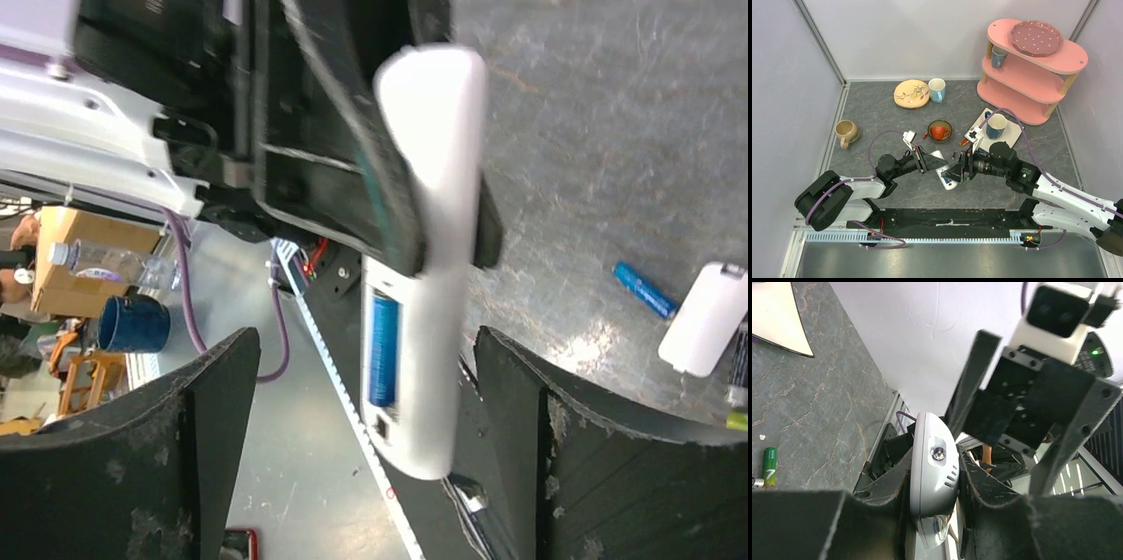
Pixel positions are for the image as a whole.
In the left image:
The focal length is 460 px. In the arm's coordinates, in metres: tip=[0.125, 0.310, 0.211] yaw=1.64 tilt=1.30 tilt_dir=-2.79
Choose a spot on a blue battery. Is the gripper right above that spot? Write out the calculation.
Blue battery: pixel (383, 350)
Where the gripper would land: (383, 339)
Gap right in the image ≈ -0.002 m
Gap up in the image ≈ -0.003 m
Image right, in the arm's axes = (cos(yaw), sin(yaw)) = (cos(1.64), sin(1.64)) = (-0.069, 0.998)
Image up, in the arm's axes = (-sin(yaw), cos(yaw)) = (-0.998, -0.069)
Move = gap right · image right + gap up · image up = -0.002 · (-0.069, 0.998) + (-0.003) · (-0.998, -0.069) = (0.003, -0.002) m
Goal = tip + move = (0.125, 0.310) + (0.003, -0.002) = (0.128, 0.308) m
Length of the move = √(0.003² + (-0.002)²) = 0.004 m
Lined up (within 0.02 m)? 0.004 < 0.02, so yes
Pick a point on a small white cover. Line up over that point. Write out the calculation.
Small white cover: pixel (701, 318)
Where the gripper would land: (383, 339)
Gap right in the image ≈ 0.065 m
Gap up in the image ≈ 0.027 m
Image right, in the arm's axes = (cos(yaw), sin(yaw)) = (cos(1.64), sin(1.64)) = (-0.069, 0.998)
Image up, in the arm's axes = (-sin(yaw), cos(yaw)) = (-0.998, -0.069)
Move = gap right · image right + gap up · image up = 0.065 · (-0.069, 0.998) + 0.027 · (-0.998, -0.069) = (-0.031, 0.063) m
Goal = tip + move = (0.125, 0.310) + (-0.031, 0.063) = (0.094, 0.373) m
Length of the move = √((-0.031)² + 0.063²) = 0.070 m
Lined up before the move (within 0.02 m)? 0.070 ≥ 0.02, so no
